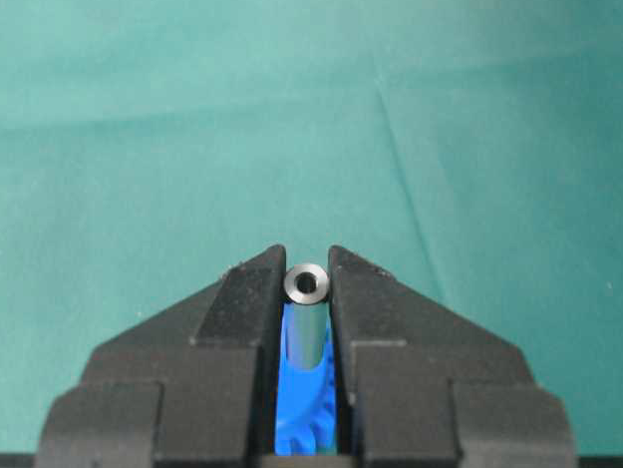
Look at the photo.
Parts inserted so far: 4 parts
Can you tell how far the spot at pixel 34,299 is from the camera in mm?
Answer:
Roughly 285mm.
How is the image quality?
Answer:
Evenly lit but slightly soft
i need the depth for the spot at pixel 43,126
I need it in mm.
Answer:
Roughly 339mm.
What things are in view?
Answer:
Dark gripper fingers, a metal shaft, a blue toothed part, green cloth
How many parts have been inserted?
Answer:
So far, 4 parts have been inserted.
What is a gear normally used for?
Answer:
A gear is used to pass turning motion from one part to another.
